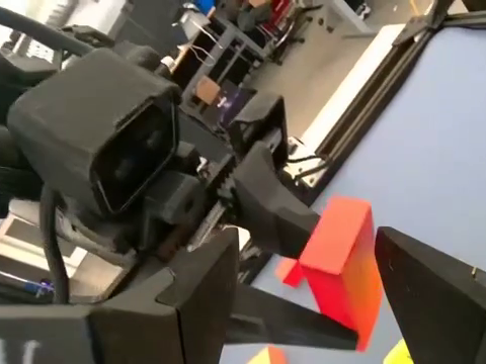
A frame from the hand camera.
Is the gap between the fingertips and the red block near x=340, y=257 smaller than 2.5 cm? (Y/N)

Y

